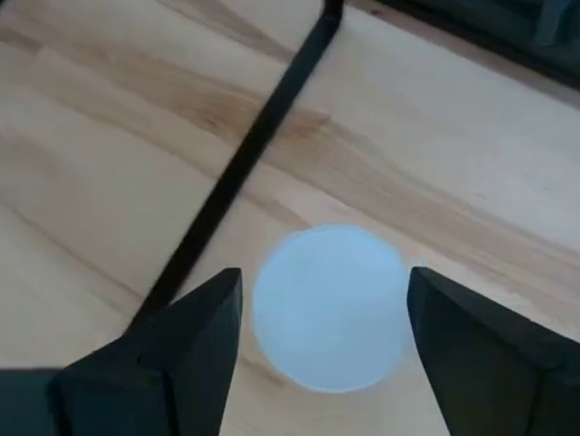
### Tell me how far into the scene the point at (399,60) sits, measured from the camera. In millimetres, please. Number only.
204

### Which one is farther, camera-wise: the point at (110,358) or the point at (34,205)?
point at (34,205)

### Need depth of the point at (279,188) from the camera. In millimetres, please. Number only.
194

